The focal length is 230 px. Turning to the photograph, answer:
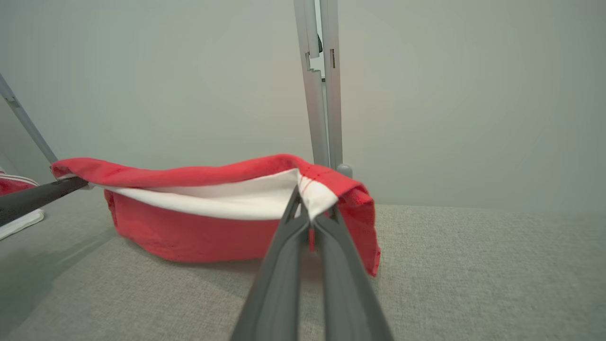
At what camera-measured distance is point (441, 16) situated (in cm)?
38.7

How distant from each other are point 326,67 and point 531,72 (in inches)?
14.37

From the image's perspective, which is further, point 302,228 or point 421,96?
point 421,96

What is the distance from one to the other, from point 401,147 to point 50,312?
578 millimetres

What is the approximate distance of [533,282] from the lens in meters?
0.17

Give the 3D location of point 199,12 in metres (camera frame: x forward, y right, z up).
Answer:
(0.463, -0.210, 0.318)

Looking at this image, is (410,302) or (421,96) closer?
(410,302)

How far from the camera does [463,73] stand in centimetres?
42.1

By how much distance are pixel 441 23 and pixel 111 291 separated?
57.1cm

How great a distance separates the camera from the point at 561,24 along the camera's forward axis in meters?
0.35

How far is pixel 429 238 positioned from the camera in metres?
0.22

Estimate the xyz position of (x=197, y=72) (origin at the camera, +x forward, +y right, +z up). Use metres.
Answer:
(0.533, -0.244, 0.224)

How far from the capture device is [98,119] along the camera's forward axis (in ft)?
2.21

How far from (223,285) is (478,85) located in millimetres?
521

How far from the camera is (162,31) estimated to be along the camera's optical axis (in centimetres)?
49.7

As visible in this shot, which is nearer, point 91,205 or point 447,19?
point 91,205

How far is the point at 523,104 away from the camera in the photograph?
422mm

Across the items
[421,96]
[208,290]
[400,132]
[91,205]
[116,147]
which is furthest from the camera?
[116,147]

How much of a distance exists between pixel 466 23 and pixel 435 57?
6.6 cm

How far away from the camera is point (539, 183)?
1.606 feet

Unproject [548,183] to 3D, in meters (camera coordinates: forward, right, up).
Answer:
(0.485, 0.527, -0.028)

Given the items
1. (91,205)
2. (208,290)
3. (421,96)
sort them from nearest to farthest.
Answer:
(208,290)
(91,205)
(421,96)

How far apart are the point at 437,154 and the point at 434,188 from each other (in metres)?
0.09
